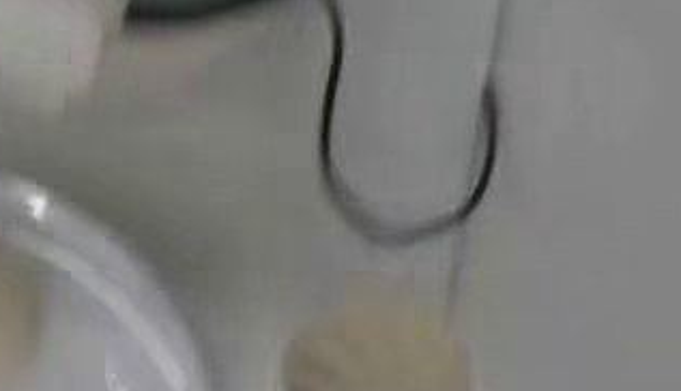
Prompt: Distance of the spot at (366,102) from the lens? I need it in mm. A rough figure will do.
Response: 498 millimeters

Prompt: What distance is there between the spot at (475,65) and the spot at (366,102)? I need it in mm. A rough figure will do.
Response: 97 millimeters

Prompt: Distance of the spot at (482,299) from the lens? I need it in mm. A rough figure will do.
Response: 516 millimeters

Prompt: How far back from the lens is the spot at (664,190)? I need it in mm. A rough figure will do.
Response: 603 millimeters

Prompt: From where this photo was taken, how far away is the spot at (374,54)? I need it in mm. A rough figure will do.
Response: 506 millimeters

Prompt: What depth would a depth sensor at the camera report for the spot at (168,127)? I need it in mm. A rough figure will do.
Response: 442 millimeters

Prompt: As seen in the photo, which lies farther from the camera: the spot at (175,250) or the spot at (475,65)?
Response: The spot at (475,65)

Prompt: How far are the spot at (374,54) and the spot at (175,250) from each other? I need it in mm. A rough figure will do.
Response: 195 millimeters

